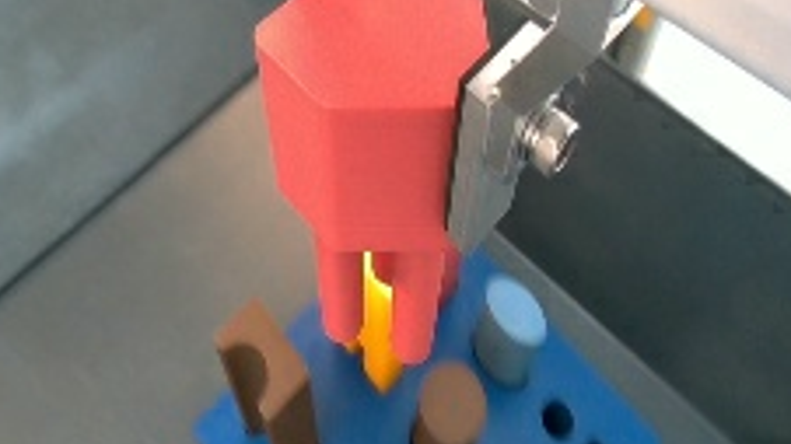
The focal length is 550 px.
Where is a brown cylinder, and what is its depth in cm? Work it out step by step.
Pixel: (453, 417)
Edge pixels: (419, 415), (481, 429)
Apparent span = √((481 − 419)² + (429 − 415)²) = 64 px
Actual span ≈ 3.7 cm
Depth = focal length × actual span ÷ apparent span = 550 × 3.7 ÷ 64 = 31.8 cm
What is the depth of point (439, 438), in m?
0.319
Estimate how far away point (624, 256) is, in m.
0.425
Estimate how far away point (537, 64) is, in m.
0.104
